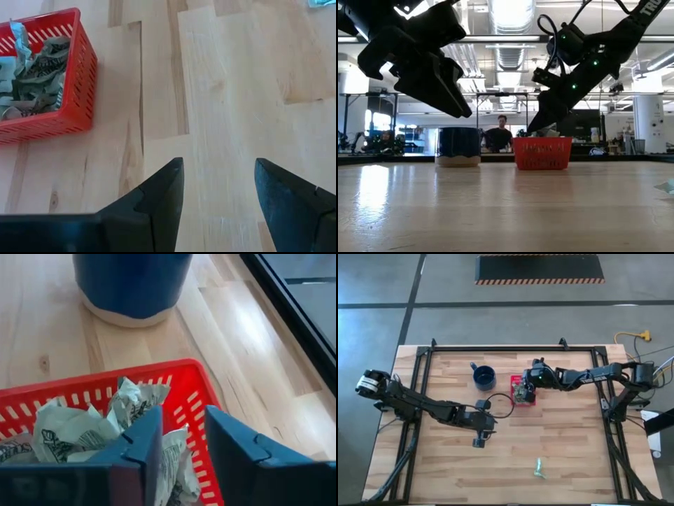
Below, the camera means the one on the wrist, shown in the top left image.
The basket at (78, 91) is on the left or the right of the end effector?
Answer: left
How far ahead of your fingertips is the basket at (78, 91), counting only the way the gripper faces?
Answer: ~0.097 metres
